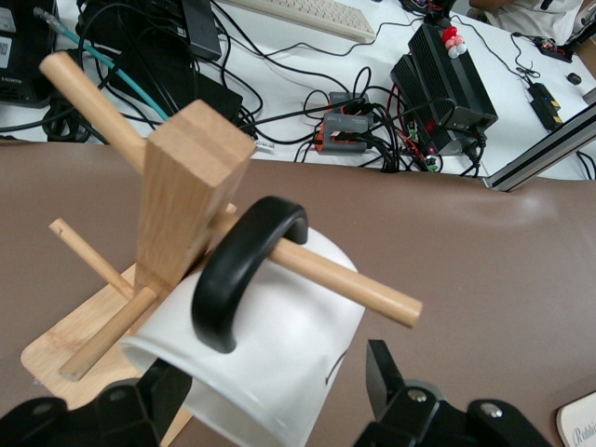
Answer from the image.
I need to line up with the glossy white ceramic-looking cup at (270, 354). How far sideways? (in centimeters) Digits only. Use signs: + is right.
-0.1
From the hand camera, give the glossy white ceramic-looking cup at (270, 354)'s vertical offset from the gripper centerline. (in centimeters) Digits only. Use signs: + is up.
1.7
